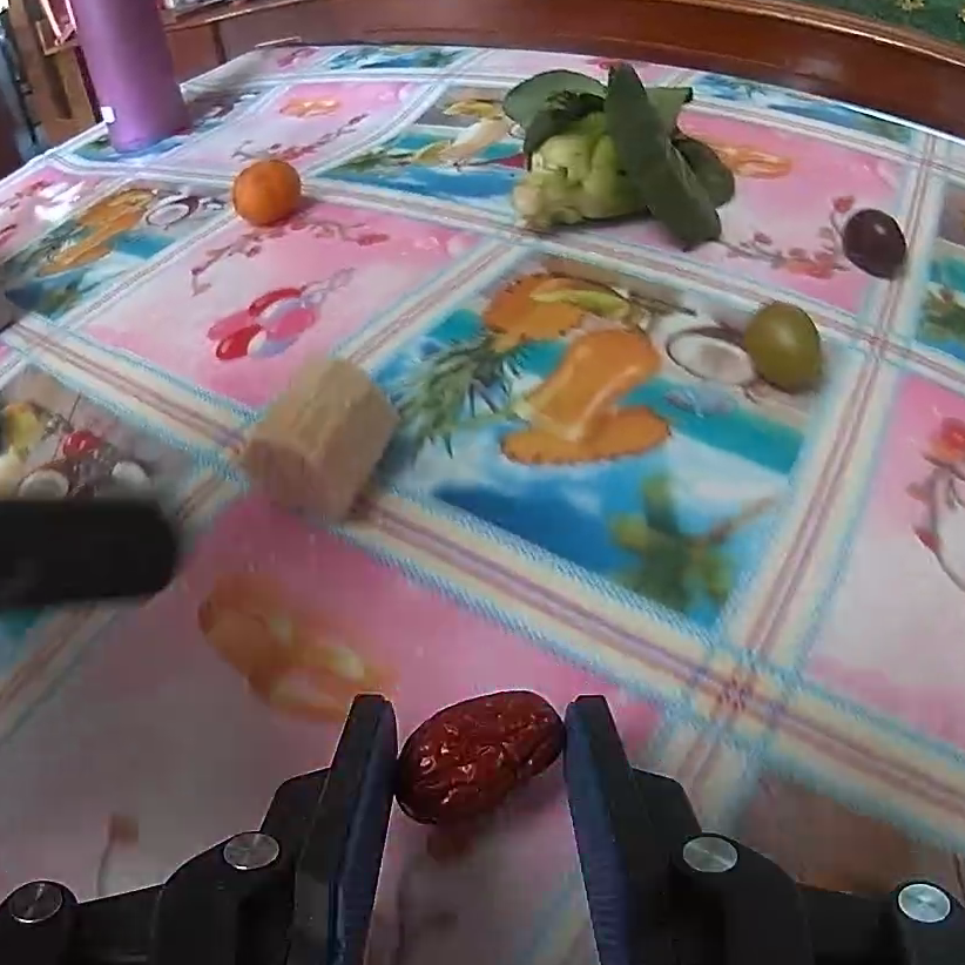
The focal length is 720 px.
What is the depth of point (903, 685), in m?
0.135
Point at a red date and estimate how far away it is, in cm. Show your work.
Position in the image: (480, 758)
Endpoints: (407, 816), (540, 695)
Apparent size = √((540 − 407)² + (816 − 695)²) = 180 px
Real size ≈ 3.1 cm
Depth = focal length × real size ÷ apparent size = 720 × 3.1 ÷ 180 = 12.4 cm
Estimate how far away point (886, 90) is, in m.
0.757
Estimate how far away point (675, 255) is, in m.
0.252
